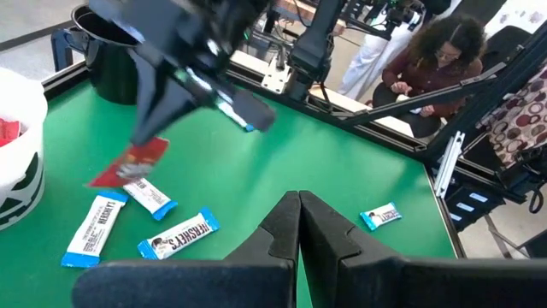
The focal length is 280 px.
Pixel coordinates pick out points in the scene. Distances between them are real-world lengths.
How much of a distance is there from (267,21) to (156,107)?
256.5 cm

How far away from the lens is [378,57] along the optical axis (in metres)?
2.20

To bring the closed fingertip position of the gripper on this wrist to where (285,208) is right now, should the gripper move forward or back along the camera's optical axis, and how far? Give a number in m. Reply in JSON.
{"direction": "back", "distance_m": 0.023}

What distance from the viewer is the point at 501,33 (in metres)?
2.65

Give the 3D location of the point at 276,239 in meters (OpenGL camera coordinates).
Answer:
(0.000, -0.020, -0.066)

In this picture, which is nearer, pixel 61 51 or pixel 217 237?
pixel 217 237

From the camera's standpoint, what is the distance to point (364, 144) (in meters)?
0.65

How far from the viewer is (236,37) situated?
22.9cm

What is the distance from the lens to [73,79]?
0.45m

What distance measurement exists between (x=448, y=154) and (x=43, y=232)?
2.381ft

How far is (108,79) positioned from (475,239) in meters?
2.33

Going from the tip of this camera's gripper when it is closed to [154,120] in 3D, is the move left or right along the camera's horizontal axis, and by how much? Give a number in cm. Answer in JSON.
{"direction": "left", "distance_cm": 11.6}

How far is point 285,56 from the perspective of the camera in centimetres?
74.8

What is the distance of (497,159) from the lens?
234.9 cm

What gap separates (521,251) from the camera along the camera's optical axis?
77.55 inches

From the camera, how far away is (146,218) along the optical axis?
1.108 ft

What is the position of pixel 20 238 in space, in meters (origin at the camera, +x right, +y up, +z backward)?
(-0.258, -0.083, -0.277)

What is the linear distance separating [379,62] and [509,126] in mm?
1341

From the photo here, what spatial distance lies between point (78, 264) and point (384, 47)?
2.32m

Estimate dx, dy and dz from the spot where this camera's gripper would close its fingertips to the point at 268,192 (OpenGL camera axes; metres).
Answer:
(-0.020, -0.037, -0.329)

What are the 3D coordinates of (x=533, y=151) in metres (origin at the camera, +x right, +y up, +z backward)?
(0.615, 0.011, -0.652)

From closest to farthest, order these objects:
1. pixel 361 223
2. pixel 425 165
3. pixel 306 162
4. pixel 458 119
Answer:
pixel 361 223 < pixel 306 162 < pixel 458 119 < pixel 425 165

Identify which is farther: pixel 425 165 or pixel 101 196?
pixel 425 165

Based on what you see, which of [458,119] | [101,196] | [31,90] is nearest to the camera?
[31,90]

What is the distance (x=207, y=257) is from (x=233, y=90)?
0.677 ft

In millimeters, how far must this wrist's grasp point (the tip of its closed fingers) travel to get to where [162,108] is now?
179

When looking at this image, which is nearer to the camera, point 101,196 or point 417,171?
point 101,196
